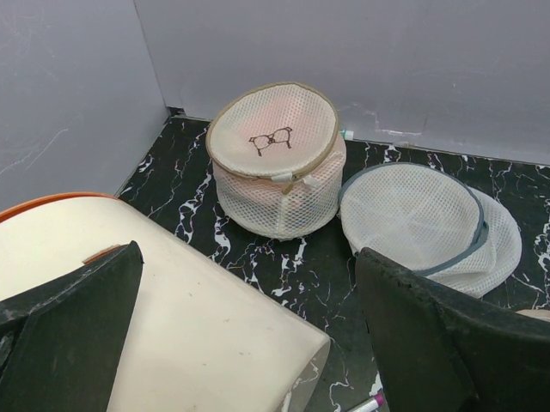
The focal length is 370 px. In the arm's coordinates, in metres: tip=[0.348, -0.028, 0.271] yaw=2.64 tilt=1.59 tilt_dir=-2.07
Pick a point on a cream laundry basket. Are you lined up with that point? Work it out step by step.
Cream laundry basket: at (277, 149)
Spot straight below the gripper: (252, 303)
Offset right in the picture: about 0.020 m
Offset up in the picture: about 0.269 m
Picture right, in the arm's axes = (cos(yaw), sin(yaw)) = (cos(2.64), sin(2.64)) = (-0.877, 0.481)
Picture up, in the arm's axes = (-sin(yaw), cos(yaw)) = (-0.481, -0.877)
Move = offset right * picture right + offset up * picture up = 0.020 * (-0.877, 0.481) + 0.269 * (-0.481, -0.877) = (-0.147, -0.226) m
Goal = tip + move = (0.348, -0.028) + (-0.147, -0.226) = (0.201, -0.254) m
Length of the move = sqrt((-0.147)^2 + (-0.226)^2) = 0.270 m
Lined up (within 0.02 m)? 0.270 >= 0.02, so no
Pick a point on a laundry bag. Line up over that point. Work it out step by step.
Laundry bag: at (428, 221)
Spot straight below the gripper: (252, 303)
Offset right in the picture: about 0.195 m
Offset up in the picture: about 0.195 m
Picture right, in the arm's axes = (cos(yaw), sin(yaw)) = (cos(2.64), sin(2.64)) = (-0.877, 0.481)
Picture up, in the arm's axes = (-sin(yaw), cos(yaw)) = (-0.481, -0.877)
Move = offset right * picture right + offset up * picture up = 0.195 * (-0.877, 0.481) + 0.195 * (-0.481, -0.877) = (-0.265, -0.077) m
Goal = tip + move = (0.348, -0.028) + (-0.265, -0.077) = (0.083, -0.105) m
Length of the move = sqrt((-0.265)^2 + (-0.077)^2) = 0.276 m
Already lined up (within 0.02 m)? 0.276 >= 0.02, so no
